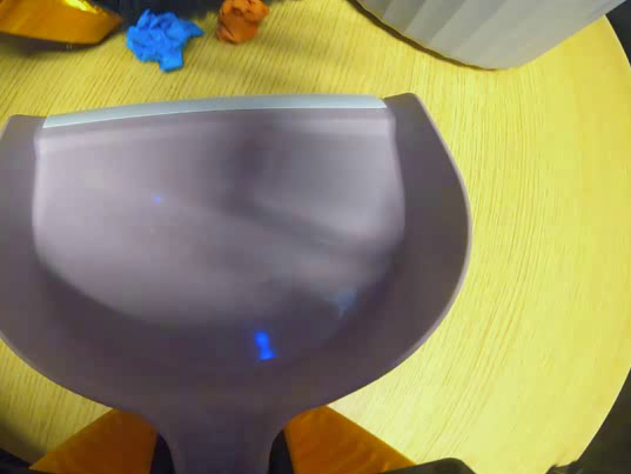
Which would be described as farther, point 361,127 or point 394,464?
point 361,127

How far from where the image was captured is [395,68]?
0.23 meters

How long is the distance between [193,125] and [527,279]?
0.22 m

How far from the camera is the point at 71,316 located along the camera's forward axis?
0.14 metres

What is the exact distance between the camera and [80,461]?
71 mm

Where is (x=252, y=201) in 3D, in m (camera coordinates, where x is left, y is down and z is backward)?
(0.029, -0.018, -0.171)

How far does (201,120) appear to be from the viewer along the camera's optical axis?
0.545ft

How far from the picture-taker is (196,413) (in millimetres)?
108

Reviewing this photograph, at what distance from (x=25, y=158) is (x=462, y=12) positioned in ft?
0.85

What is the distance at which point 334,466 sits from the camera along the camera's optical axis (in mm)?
87

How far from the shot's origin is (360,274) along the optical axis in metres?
0.17

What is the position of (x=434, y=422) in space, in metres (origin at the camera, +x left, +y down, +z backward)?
(-0.077, 0.120, -0.189)

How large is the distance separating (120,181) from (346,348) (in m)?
0.13

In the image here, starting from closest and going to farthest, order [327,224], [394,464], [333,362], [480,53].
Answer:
1. [394,464]
2. [333,362]
3. [327,224]
4. [480,53]

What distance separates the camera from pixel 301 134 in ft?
0.57

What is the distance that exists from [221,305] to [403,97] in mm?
143

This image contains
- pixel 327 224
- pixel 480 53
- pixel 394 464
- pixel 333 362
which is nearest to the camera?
pixel 394 464

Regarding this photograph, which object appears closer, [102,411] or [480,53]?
[102,411]

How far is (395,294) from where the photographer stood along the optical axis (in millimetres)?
157

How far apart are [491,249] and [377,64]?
0.15 metres

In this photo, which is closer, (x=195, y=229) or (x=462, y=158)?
(x=195, y=229)

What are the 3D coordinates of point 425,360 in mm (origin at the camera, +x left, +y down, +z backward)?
(-65, 76, -195)

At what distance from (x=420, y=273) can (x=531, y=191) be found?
0.469 feet
